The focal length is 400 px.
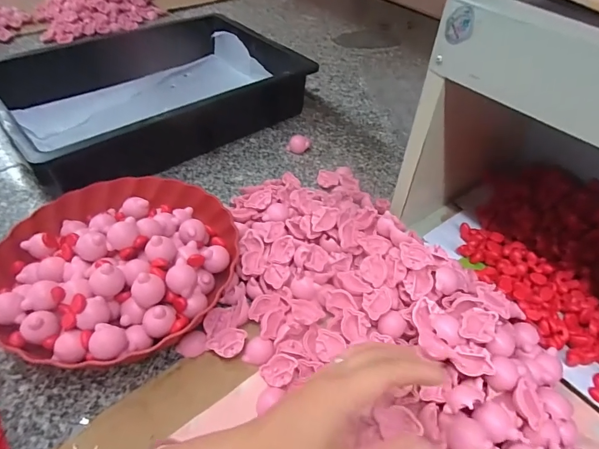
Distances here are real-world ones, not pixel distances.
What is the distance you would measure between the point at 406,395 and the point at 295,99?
0.51 meters

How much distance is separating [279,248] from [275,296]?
56mm

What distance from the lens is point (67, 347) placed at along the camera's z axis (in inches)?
13.87

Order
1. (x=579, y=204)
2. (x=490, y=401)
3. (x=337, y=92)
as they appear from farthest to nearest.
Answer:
(x=337, y=92) → (x=579, y=204) → (x=490, y=401)

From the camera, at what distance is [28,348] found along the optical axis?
342mm

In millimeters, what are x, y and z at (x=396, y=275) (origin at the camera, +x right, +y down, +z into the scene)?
(99, 52, 402)

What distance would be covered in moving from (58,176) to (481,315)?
0.50 meters

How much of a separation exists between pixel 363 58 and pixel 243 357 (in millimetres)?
734

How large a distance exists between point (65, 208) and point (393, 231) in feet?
1.23

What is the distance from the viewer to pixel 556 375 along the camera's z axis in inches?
13.80

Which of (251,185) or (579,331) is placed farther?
(251,185)

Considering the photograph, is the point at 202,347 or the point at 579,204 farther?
the point at 579,204

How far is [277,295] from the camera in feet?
1.38

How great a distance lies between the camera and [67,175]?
500 mm

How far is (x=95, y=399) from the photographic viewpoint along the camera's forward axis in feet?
1.19

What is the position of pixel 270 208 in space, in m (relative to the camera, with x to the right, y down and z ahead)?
(-0.035, -0.019, 0.490)

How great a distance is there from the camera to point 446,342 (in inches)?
13.52

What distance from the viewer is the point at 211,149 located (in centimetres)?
62.6

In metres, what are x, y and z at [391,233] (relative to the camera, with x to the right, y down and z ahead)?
(0.100, 0.009, 0.429)

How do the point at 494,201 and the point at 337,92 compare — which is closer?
the point at 494,201

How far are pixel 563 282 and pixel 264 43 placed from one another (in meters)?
0.60

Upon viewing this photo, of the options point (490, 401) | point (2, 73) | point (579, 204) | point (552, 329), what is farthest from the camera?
point (2, 73)

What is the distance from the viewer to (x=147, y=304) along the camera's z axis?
36.9 cm
